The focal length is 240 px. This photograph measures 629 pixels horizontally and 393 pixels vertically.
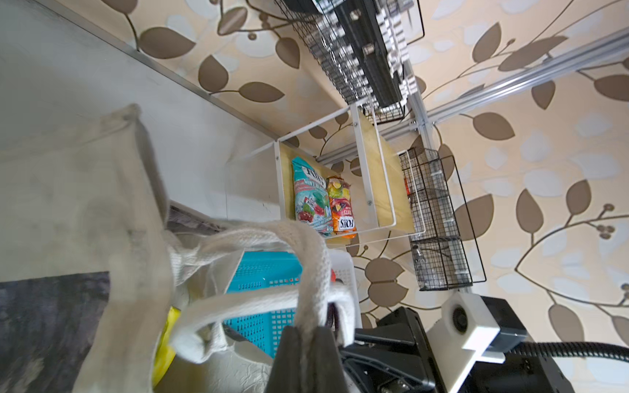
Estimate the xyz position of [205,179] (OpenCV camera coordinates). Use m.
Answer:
(-0.237, -0.034, 0.526)

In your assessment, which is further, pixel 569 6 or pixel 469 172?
pixel 469 172

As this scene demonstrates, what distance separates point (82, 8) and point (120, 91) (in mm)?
135

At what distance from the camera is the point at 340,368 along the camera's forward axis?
7.0 centimetres

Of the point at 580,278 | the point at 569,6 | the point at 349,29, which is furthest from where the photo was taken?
the point at 580,278

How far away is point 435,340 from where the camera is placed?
22.3 cm

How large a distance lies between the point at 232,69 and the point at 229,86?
51mm

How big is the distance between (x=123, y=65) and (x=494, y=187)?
36.30 inches

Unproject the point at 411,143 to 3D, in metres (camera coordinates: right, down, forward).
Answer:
(0.331, -0.169, 0.852)

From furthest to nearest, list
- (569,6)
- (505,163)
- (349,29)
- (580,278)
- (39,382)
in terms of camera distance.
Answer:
1. (505,163)
2. (580,278)
3. (569,6)
4. (349,29)
5. (39,382)

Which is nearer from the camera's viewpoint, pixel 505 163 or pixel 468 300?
pixel 468 300

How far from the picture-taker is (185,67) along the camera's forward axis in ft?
1.761

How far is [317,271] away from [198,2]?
51.2cm

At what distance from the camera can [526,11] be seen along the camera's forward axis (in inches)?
20.84

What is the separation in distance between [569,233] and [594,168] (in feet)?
0.524

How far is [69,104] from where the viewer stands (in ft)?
1.170

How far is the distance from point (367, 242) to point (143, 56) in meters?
0.790

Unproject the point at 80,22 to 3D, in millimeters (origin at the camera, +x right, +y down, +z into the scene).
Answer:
(-389, -269, 401)

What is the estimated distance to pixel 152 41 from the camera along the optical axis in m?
0.473

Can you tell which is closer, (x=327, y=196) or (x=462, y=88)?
(x=327, y=196)

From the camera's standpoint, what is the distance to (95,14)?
1.371ft

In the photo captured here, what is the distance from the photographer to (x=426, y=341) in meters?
0.233

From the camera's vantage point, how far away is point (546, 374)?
20.3 cm
